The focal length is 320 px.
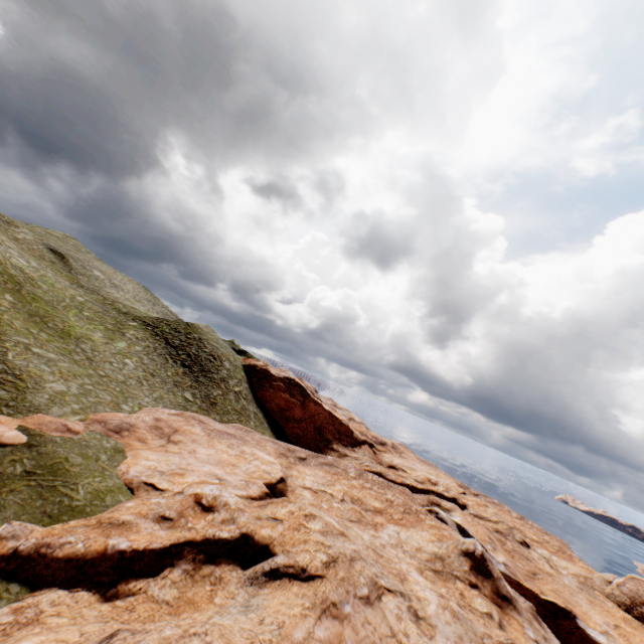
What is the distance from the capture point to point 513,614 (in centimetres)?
2505

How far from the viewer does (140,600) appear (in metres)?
14.3

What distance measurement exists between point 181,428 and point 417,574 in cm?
2295

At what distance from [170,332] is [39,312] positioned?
53.6ft

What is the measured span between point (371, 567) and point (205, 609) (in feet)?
34.8

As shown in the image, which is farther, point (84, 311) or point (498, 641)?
point (84, 311)

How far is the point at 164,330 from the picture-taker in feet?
156

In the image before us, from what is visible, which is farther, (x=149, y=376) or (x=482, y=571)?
(x=149, y=376)

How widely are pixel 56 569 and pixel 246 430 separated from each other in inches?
933

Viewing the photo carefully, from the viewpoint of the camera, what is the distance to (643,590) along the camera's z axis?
1768 inches

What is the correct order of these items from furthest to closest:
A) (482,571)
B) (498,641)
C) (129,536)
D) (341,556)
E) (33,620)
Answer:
(482,571) → (498,641) → (341,556) → (129,536) → (33,620)

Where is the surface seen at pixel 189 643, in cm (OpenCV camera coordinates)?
(-448, 1089, 1091)

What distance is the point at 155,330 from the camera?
46562 millimetres

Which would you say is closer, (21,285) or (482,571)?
(482,571)

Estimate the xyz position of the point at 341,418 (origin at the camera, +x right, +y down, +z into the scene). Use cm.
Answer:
(347, 1699, 5694)

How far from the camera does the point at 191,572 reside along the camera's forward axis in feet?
52.7

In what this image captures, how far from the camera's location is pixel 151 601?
47.0 feet

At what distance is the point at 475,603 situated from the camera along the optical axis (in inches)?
950

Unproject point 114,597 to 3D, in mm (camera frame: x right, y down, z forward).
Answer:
(-9266, 12273, 14359)

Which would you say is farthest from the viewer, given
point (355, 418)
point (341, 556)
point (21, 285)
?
point (355, 418)

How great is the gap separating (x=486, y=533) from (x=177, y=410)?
128ft

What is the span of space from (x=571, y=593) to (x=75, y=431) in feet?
177

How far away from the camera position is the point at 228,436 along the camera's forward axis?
109ft
